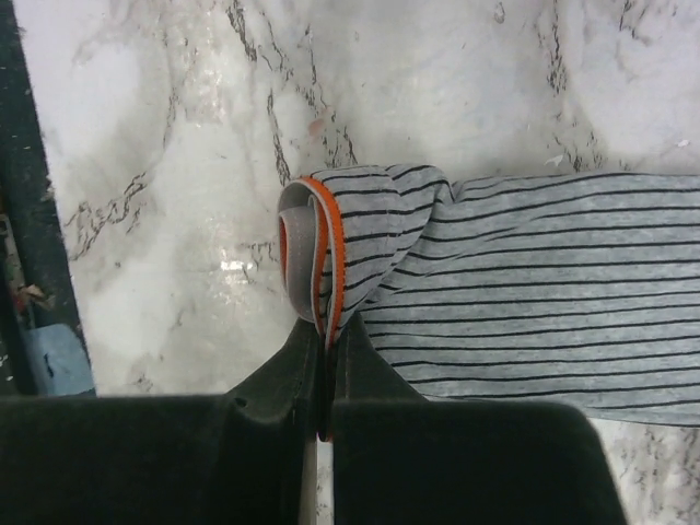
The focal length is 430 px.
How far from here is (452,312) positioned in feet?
0.493

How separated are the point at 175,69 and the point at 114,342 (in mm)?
101

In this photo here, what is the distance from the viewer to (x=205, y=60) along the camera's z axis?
0.135 metres

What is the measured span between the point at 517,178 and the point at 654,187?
47mm

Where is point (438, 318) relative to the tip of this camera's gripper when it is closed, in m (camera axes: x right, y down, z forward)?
(0.036, -0.001, 0.001)

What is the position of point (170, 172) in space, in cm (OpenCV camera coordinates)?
(-6.2, -3.1, 14.5)

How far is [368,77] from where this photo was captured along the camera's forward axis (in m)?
0.139

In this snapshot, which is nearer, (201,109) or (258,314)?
(201,109)

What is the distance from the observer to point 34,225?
6.46 inches

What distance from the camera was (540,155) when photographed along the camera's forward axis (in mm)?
149

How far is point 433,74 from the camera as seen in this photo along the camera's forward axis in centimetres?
14.0

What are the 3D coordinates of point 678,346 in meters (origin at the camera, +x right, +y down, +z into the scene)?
(0.118, 0.029, 0.153)

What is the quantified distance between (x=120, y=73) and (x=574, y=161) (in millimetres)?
155

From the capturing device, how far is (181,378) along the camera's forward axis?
0.549 ft

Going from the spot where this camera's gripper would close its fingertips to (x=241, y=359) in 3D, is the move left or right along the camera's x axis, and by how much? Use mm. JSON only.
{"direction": "left", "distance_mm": 37}

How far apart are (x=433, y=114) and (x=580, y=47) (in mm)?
52

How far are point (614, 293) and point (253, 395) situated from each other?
132 millimetres

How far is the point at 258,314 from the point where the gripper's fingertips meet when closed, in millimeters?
32

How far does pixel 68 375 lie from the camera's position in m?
0.181

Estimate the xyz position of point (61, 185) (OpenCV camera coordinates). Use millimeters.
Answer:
(-99, -27, 144)

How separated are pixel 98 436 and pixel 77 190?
0.140 meters

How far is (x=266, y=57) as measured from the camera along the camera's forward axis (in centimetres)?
13.6

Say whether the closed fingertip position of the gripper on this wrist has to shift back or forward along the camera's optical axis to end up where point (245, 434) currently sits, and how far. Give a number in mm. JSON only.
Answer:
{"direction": "back", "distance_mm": 106}

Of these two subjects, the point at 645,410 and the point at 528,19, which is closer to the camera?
the point at 528,19

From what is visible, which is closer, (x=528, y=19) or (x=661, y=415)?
(x=528, y=19)
